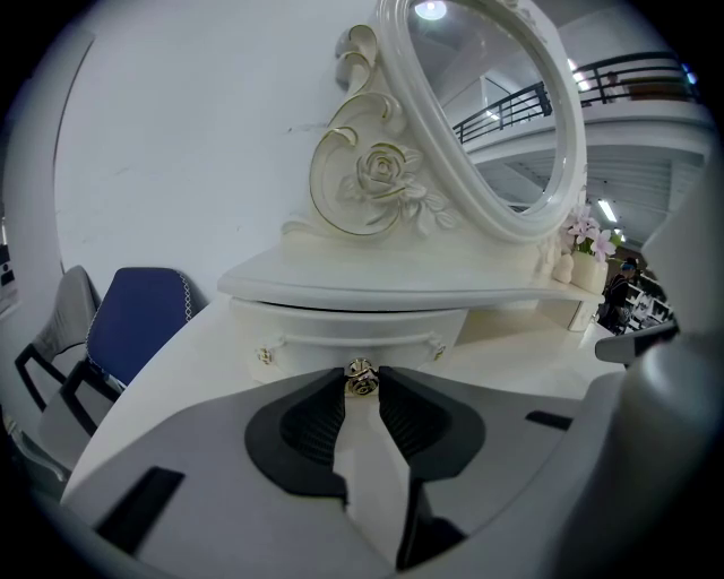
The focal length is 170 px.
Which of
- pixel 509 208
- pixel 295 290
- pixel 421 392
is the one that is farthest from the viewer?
pixel 509 208

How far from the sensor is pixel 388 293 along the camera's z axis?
9.6 centimetres

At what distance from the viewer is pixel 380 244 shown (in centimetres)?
22.0

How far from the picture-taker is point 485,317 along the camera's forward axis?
25.7 cm

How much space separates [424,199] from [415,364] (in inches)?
7.73

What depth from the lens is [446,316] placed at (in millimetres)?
113

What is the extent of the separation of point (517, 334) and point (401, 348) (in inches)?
10.11

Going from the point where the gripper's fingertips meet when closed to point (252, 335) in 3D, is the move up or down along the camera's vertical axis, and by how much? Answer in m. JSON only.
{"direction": "up", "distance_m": 0.020}

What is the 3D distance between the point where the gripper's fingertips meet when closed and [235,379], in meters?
0.125

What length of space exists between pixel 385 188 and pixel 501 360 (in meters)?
0.250

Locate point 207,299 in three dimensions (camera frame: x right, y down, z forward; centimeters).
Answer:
(-27.3, 2.1, 24.6)

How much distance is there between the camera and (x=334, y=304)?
0.295ft

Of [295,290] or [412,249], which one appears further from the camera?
[412,249]

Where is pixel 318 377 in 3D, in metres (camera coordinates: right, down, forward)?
(-0.023, 0.050, 0.087)

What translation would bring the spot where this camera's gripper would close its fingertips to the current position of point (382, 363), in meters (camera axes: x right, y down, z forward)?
(0.007, -0.001, 0.001)

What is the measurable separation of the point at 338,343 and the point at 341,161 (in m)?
0.193

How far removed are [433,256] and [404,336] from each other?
0.550 ft

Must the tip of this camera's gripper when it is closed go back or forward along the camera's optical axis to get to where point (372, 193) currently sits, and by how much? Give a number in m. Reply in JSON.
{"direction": "forward", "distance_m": 0.070}

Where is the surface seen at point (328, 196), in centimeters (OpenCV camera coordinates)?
(-3.7, -10.6, 18.3)

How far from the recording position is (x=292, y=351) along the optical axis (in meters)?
0.104

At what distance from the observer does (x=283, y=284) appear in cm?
9.1

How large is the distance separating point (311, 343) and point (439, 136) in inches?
10.20

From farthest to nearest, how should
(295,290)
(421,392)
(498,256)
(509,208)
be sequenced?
(498,256) > (509,208) > (295,290) > (421,392)

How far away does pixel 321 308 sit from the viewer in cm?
9.6

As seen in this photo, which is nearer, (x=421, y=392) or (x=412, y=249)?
(x=421, y=392)

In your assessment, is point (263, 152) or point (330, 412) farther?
point (263, 152)

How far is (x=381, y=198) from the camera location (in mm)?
183
